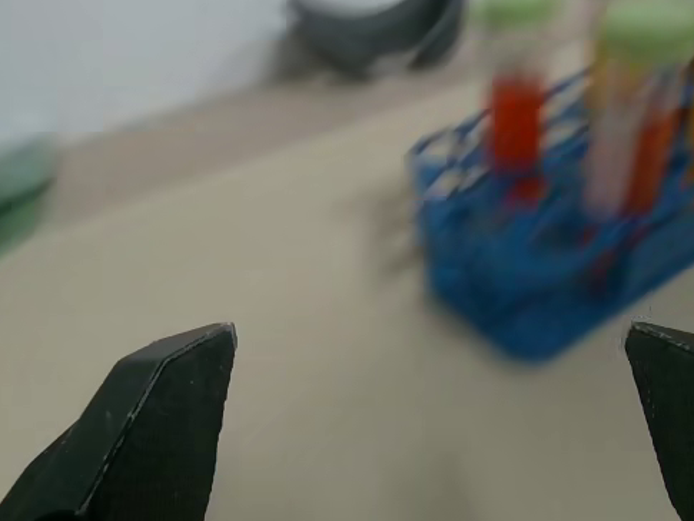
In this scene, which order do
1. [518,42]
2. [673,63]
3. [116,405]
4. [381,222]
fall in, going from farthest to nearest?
[381,222] > [518,42] > [673,63] > [116,405]

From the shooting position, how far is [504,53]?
0.25 meters

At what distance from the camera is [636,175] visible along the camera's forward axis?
0.711 ft

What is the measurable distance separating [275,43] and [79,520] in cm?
58.8

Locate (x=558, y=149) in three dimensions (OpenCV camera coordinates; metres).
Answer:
(0.101, -0.053, 0.268)

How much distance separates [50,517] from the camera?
0.06 meters

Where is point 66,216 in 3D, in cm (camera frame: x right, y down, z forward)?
(-19.7, -3.0, 41.2)

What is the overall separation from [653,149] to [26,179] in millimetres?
432

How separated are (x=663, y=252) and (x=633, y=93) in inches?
3.05

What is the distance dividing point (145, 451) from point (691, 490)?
0.07m

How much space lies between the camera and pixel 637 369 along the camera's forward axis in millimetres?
94

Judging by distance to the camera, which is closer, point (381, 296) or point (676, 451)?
point (676, 451)

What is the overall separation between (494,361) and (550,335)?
0.082 feet

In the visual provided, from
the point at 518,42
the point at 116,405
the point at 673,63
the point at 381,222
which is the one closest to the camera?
the point at 116,405

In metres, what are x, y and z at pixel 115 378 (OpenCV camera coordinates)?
(-0.029, 0.015, 0.072)

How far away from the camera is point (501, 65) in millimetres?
253

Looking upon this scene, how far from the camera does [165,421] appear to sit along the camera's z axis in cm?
7.2

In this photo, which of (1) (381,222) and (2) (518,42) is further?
(1) (381,222)

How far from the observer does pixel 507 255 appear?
0.21m

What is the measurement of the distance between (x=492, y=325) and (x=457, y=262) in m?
0.03

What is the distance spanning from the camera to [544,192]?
0.25 metres

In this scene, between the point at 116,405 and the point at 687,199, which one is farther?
the point at 687,199

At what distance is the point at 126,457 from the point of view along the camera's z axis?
0.06m
